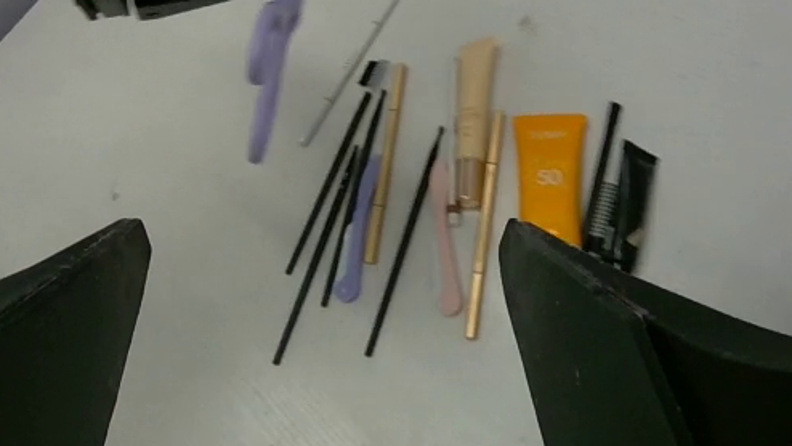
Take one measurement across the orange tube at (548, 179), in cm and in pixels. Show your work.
Physical size ≈ 3.5 cm
Edge pixels: (520, 179), (581, 179)
Size in the image = 581 - 520 = 61 px
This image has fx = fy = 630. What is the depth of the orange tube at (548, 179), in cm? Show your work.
Distance = focal length · physical size / size in the image = 630 · 3.5 / 61 = 36.1 cm
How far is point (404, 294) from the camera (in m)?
0.40
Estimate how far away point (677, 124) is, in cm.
38.4
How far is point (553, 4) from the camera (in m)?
0.45
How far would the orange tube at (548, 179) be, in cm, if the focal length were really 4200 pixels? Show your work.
Distance = focal length · physical size / size in the image = 4200 · 3.5 / 61 = 241.0 cm
